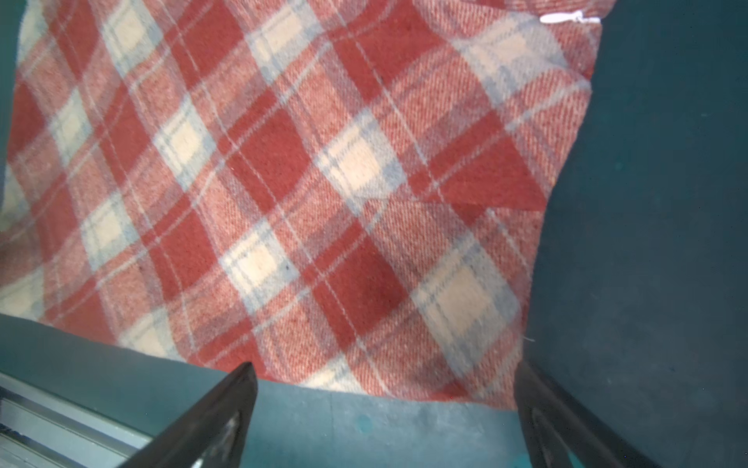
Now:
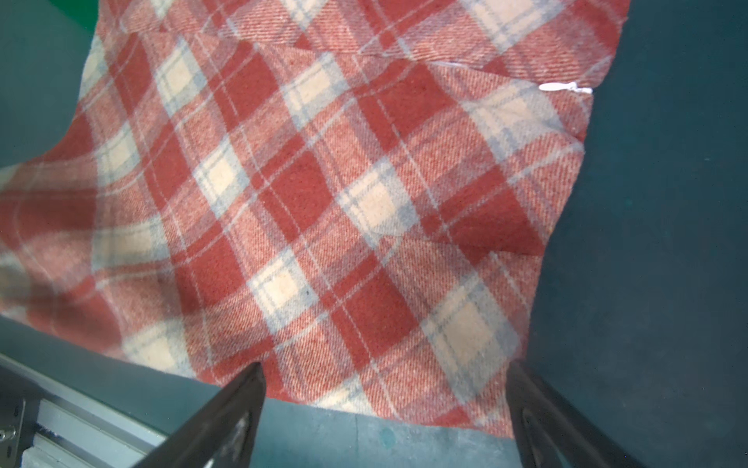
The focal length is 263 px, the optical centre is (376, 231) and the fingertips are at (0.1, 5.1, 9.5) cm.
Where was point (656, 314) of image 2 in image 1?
[644, 286]
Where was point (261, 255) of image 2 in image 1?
[232, 229]
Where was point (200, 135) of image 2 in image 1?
[159, 97]
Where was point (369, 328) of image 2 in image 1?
[354, 303]
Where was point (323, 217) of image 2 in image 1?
[301, 183]
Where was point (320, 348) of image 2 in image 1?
[301, 328]
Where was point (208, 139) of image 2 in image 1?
[168, 101]
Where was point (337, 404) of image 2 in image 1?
[324, 384]
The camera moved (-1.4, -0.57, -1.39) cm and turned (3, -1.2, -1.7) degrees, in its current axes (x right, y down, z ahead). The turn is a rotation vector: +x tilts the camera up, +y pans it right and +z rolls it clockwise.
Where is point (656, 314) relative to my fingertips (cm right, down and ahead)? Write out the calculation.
In image 1: (644, 286)
Lens distortion: small
Without the rotation = (644, 286) rotated by (-3, 1.2, 1.7) degrees = (657, 310)
Disparity in y = 310 - 314 = -4 px, too small to triangulate
Depth by eye ~ 13.3 cm
Right of the camera ~ 14.2 cm
Down from the camera ~ 4.0 cm
Offset = (right, down, depth) - fingertips = (14.2, 4.0, 13.3) - (0.1, 5.1, 9.5) = (14.1, -1.1, 3.8) cm
Between the fingers? no
